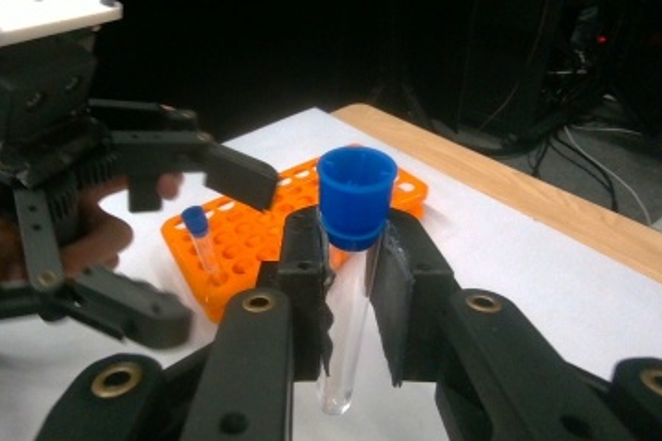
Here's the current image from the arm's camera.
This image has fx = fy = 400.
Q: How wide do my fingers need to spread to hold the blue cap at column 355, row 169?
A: Approximately 1.3 cm.
